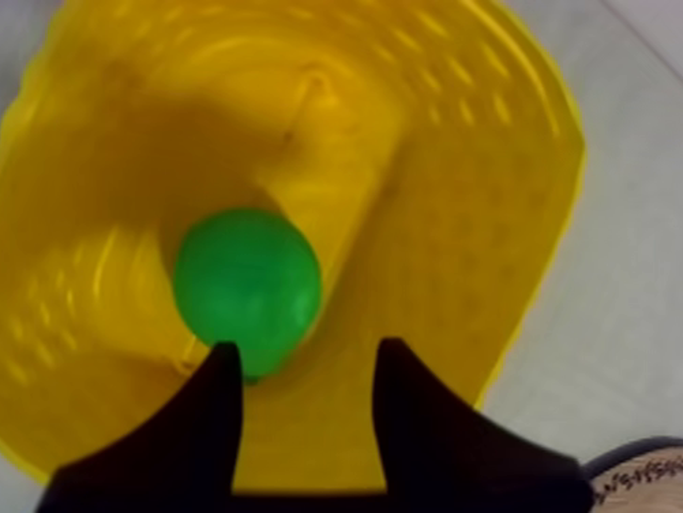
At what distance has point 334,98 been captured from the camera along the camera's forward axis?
247 mm

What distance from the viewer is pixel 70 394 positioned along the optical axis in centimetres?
19.0

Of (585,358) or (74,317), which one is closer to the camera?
(74,317)

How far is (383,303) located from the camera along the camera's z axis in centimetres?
24.7

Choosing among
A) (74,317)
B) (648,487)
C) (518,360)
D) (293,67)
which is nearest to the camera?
(74,317)

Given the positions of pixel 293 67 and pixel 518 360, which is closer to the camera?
pixel 293 67

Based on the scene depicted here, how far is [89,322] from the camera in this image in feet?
0.746

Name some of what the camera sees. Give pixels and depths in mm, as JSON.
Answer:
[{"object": "yellow basket", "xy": [445, 205], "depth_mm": 231}, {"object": "green pear", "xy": [248, 289], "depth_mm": 230}]

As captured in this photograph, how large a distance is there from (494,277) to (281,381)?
0.422ft

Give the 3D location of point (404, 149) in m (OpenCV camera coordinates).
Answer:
(0.031, -0.053, 0.257)

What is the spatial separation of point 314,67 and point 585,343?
23.8 centimetres

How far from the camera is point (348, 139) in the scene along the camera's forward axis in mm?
254

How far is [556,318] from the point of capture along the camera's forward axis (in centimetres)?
30.8

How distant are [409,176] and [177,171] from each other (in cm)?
11.1

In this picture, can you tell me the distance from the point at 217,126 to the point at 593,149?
222mm

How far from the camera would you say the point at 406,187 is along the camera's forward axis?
0.253 metres

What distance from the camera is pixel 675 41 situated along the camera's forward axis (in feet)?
0.953

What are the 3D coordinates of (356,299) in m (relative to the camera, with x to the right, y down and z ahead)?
(0.007, 0.021, 0.260)
